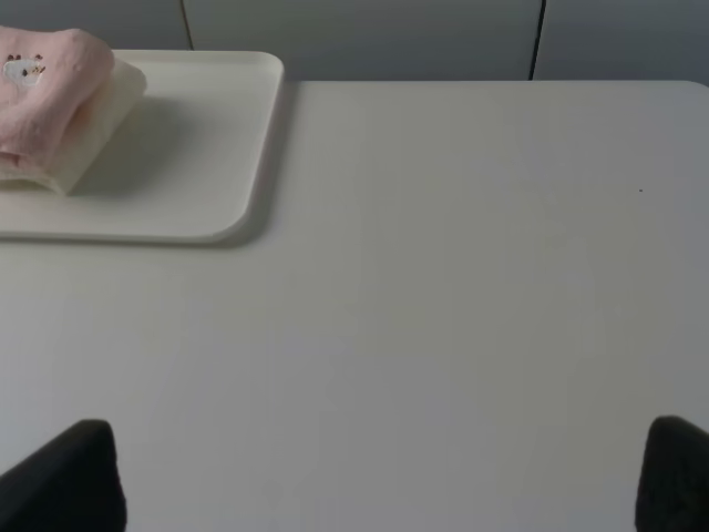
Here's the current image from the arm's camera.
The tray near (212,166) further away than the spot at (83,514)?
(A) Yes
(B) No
A
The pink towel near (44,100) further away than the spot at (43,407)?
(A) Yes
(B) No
A
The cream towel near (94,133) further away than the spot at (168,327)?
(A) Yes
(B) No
A
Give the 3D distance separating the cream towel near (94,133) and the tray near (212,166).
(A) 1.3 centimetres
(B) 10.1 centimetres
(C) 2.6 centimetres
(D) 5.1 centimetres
B
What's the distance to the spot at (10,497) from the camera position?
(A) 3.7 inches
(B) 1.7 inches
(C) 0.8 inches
A
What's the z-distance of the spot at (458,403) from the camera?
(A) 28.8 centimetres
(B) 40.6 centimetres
B
